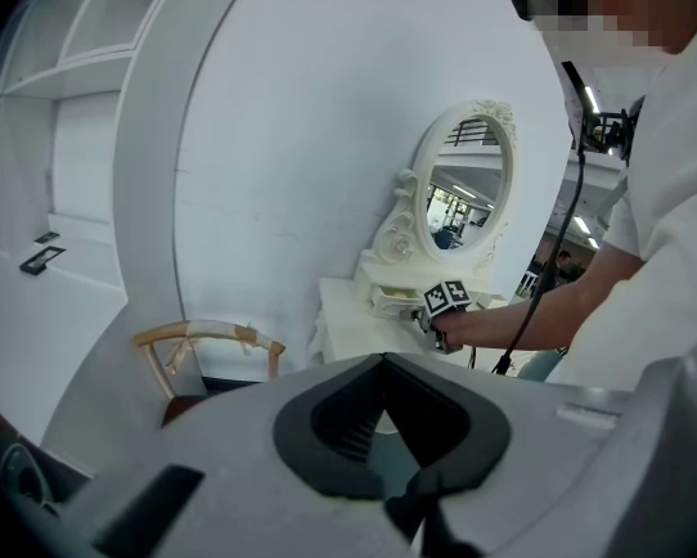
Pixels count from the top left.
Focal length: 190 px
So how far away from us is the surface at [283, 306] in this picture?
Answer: Roughly 77.3 centimeters.
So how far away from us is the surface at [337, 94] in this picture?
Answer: Roughly 44.5 centimeters.
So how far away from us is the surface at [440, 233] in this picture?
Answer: Roughly 77.7 centimeters.
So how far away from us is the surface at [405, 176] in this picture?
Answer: Roughly 57.0 centimeters.
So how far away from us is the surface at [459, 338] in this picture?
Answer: Roughly 35.8 centimeters.
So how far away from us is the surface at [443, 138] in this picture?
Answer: Roughly 51.8 centimeters.
